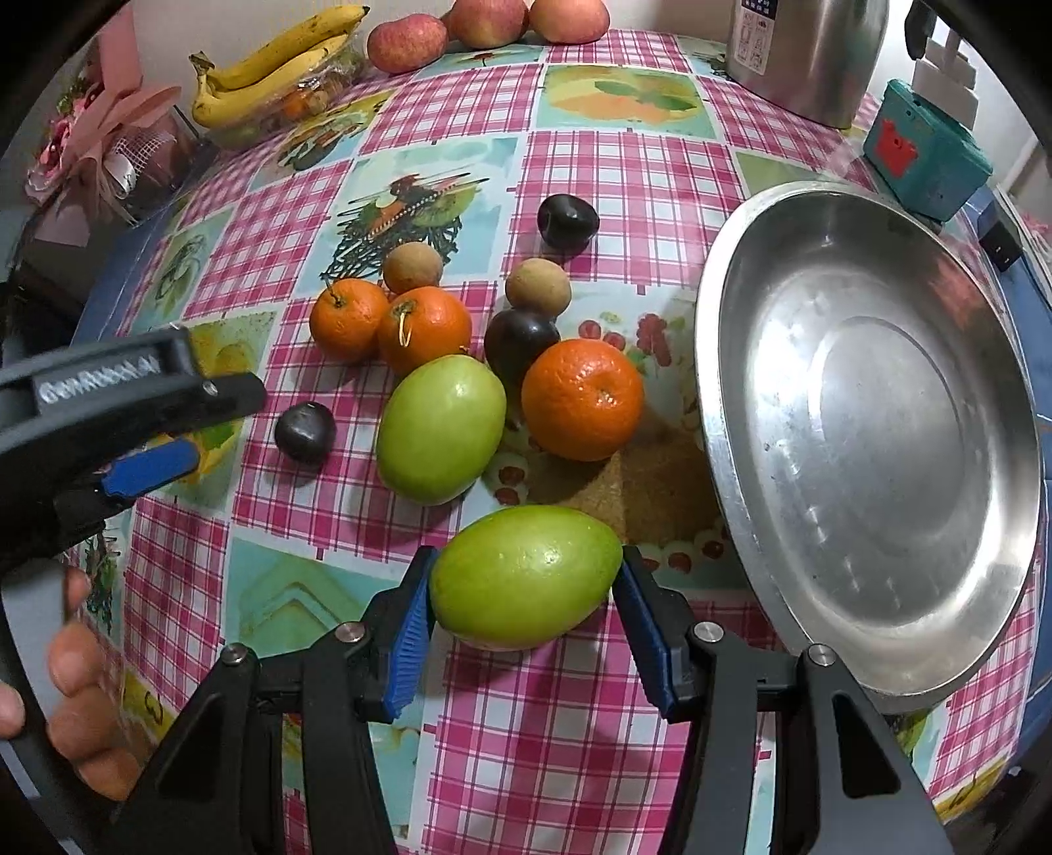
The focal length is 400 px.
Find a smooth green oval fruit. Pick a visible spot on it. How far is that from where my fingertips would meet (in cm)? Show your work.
Where the fingertips would meet: at (527, 563), depth: about 12.9 cm
Smooth green oval fruit: at (524, 574), depth: about 9.3 cm
Forward = object depth - fingertip depth = 9.3 - 12.9 = -3.6 cm
Right of the fingertips: about -0.1 cm
Down from the fingertips: about -0.8 cm
Distance = sqrt(forward^2 + right^2 + down^2) = sqrt((-3.6)^2 + (-0.1)^2 + (-0.8)^2) = 3.7 cm
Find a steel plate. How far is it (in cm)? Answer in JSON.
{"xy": [867, 414], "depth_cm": 12.9}
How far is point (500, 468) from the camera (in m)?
0.148
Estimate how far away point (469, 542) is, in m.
0.100
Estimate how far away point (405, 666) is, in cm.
7.7
